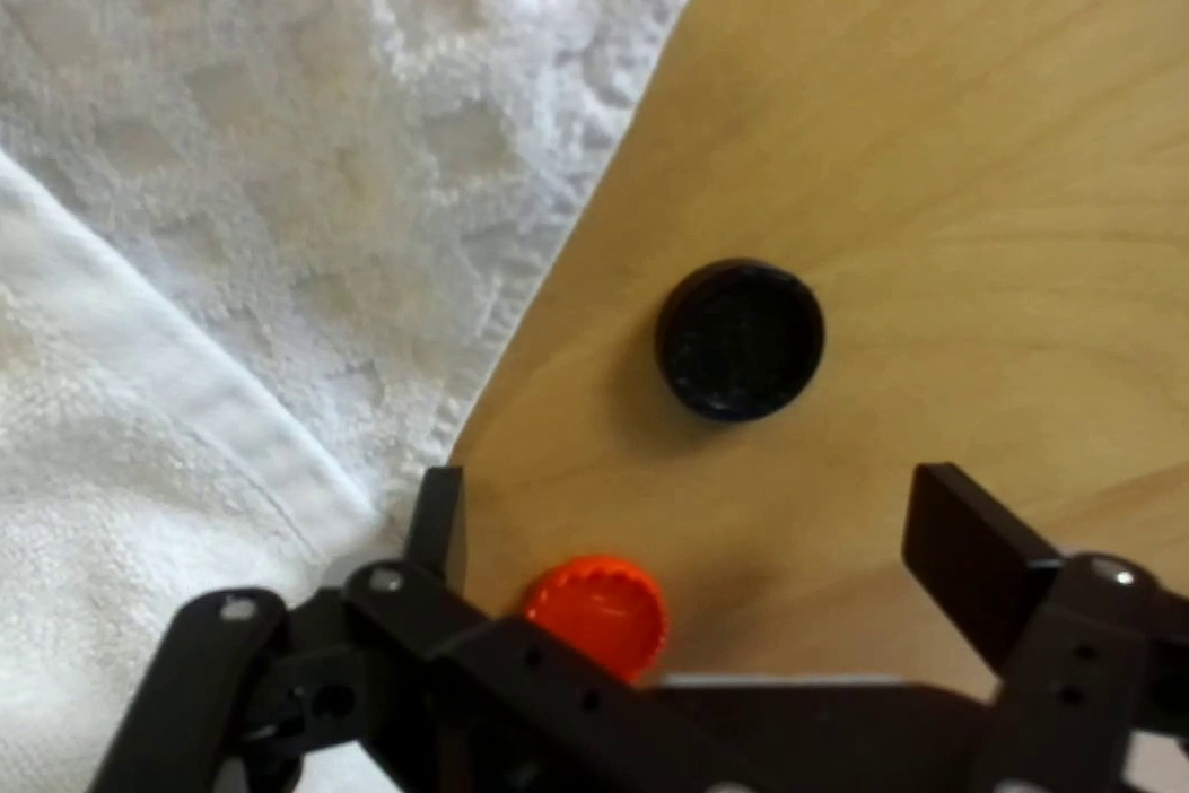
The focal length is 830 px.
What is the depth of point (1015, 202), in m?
0.157
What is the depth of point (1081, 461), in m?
0.181
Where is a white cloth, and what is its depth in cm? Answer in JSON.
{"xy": [121, 433], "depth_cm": 13.8}
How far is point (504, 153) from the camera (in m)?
0.119
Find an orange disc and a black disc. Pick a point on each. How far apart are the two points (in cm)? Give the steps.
Orange disc: pixel (599, 604), depth: about 17.7 cm
Black disc: pixel (739, 328), depth: about 15.4 cm
Gap across the image: about 6.2 cm
Depth gap = 17.7 - 15.4 = 2.3 cm
Distance = sqrt(gap across the image^2 + depth gap^2) = sqrt(6.2^2 + 2.3^2) = 6.6 cm
